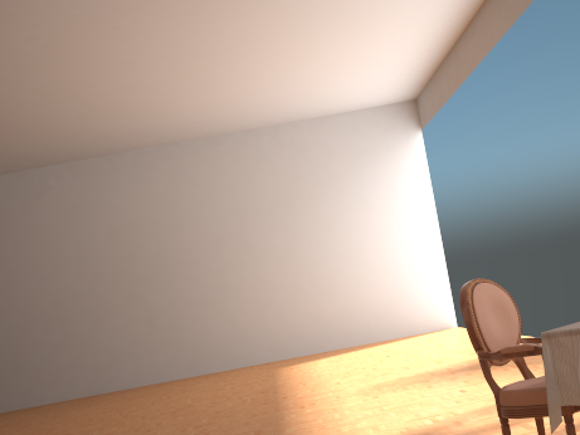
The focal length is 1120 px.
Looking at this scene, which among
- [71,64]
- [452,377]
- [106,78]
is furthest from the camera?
[106,78]

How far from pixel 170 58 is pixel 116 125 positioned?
373 centimetres

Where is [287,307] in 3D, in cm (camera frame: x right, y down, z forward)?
(-4, 155, 1919)

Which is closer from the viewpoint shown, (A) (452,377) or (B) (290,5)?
(A) (452,377)

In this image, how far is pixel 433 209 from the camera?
19.4m

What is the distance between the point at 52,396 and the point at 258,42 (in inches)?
338

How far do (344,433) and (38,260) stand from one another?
12.4 metres

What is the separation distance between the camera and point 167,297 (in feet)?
62.9

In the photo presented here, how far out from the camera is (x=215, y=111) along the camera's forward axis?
17093 mm

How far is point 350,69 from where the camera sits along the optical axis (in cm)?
1584

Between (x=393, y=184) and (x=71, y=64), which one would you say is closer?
(x=71, y=64)

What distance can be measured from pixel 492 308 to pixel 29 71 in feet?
28.3

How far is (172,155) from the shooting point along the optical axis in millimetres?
19352

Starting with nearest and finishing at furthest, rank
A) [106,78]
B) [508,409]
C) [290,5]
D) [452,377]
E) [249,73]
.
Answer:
[508,409] → [452,377] → [290,5] → [106,78] → [249,73]

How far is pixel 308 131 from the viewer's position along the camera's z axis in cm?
1943

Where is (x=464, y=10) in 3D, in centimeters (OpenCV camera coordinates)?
(209, -245, 1356)

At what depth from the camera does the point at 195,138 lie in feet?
63.5

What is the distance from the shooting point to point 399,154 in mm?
19425

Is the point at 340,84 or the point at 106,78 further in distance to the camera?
the point at 340,84

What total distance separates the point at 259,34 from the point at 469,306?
8.35m

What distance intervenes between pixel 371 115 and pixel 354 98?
4.16 feet

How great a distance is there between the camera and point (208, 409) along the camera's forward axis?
1187 cm

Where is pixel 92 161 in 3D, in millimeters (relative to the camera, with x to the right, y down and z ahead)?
(-3373, -941, 19326)
